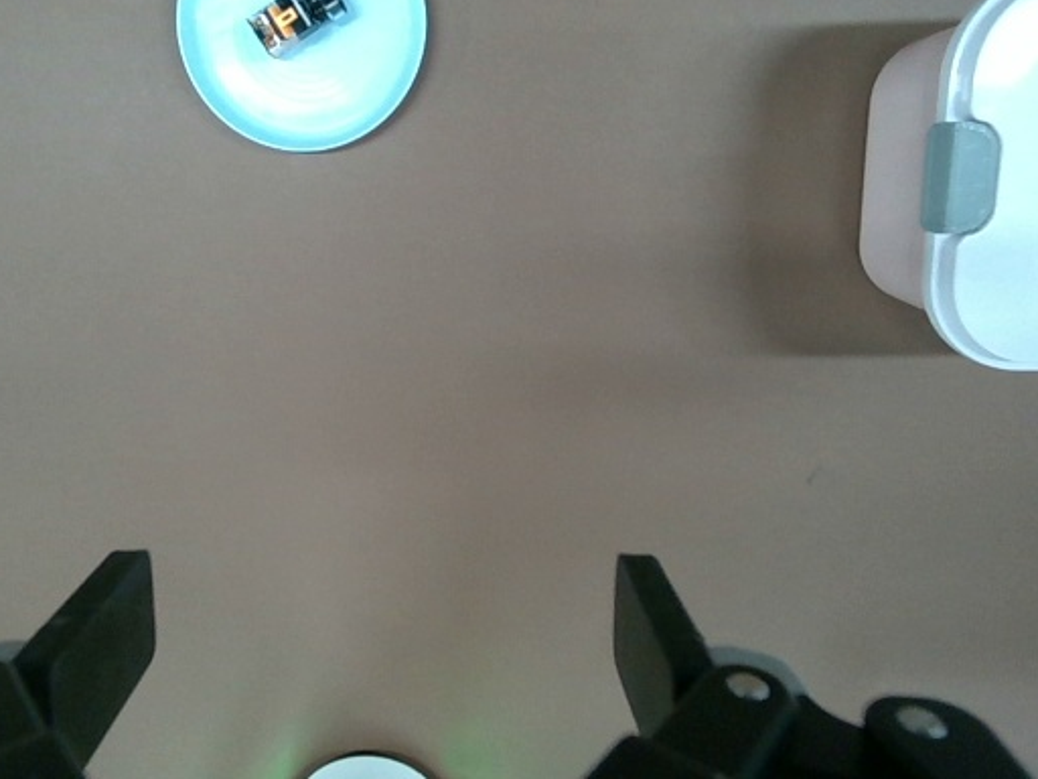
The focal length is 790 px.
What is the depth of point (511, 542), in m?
0.668
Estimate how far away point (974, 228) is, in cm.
46.1
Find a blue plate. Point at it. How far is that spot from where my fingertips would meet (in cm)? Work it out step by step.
Where the fingertips would meet: pixel (384, 598), depth ≈ 16.4 cm
Blue plate: pixel (317, 98), depth ≈ 59.9 cm
Ahead = object depth - fingertip depth = 59.9 - 16.4 = 43.5 cm
Right of the fingertips ≈ -7.9 cm
Down from the fingertips ≈ -21.6 cm
Total distance = sqrt(ahead^2 + right^2 + down^2) = sqrt(43.5^2 + (-7.9)^2 + (-21.6)^2) = 49.2 cm
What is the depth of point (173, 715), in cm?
70.3
